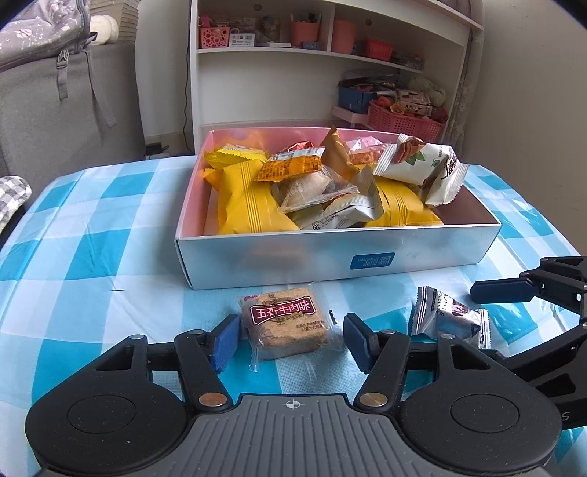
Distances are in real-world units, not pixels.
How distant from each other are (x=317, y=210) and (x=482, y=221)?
0.154m

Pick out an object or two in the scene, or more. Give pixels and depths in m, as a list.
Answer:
- wrapped brown biscuit (284, 321): 0.145 m
- blue-white checked plastic cloth (91, 239): 0.197 m
- silver box (330, 257): 0.173 m
- white shelf (330, 54): 0.818 m

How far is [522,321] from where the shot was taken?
0.166m

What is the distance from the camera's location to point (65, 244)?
18.8 cm

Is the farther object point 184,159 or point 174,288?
point 184,159

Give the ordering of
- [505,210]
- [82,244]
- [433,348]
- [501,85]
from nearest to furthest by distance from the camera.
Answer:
[433,348], [82,244], [505,210], [501,85]

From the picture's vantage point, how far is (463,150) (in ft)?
3.158

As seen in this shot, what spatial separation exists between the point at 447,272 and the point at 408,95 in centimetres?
95.0

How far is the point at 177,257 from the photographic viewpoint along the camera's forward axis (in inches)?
7.65

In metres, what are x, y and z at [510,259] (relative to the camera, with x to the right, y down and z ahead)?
(0.228, 0.006, 0.223)

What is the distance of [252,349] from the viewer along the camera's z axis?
0.142 meters

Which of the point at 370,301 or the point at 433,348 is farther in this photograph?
the point at 370,301

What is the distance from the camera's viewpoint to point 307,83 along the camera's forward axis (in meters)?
1.060

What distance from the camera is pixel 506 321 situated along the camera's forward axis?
0.166 metres

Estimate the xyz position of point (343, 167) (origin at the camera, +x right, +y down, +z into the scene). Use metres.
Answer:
(0.039, -0.068, 0.206)

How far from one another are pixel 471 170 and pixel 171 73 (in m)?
1.057

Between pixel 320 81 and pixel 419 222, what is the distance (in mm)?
1154

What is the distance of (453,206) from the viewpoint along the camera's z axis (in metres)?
0.242
